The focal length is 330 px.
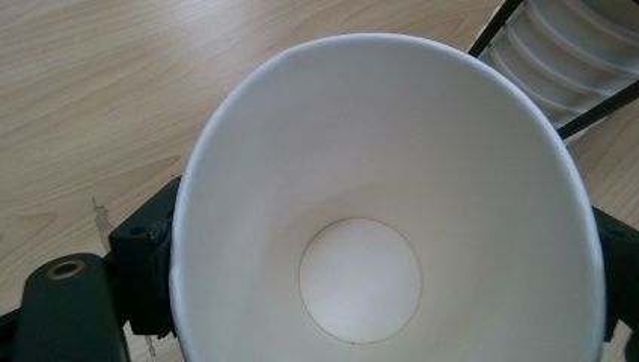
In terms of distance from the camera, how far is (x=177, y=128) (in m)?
0.212

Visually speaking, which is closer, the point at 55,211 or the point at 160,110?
the point at 55,211

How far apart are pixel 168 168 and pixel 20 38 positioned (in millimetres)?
151

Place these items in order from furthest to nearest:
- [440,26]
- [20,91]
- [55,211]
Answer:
1. [440,26]
2. [20,91]
3. [55,211]

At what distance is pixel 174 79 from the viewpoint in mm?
229

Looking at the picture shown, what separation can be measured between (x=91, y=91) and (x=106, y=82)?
1.1 centimetres

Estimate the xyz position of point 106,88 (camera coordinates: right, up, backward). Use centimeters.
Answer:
(-14.4, 6.3, -21.9)

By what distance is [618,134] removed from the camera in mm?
264

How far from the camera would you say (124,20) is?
0.811 ft

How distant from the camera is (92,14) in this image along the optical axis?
0.806ft

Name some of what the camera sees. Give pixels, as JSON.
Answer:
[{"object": "cup", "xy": [377, 219]}]

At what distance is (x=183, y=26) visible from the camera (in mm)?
252

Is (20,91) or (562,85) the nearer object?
(562,85)

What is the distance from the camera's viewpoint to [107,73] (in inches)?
8.83

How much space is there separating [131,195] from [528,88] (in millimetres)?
226

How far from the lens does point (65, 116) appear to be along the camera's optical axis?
0.205 meters

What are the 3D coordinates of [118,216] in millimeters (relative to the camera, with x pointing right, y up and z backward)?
(-114, -20, -184)

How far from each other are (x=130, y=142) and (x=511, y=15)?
0.742ft
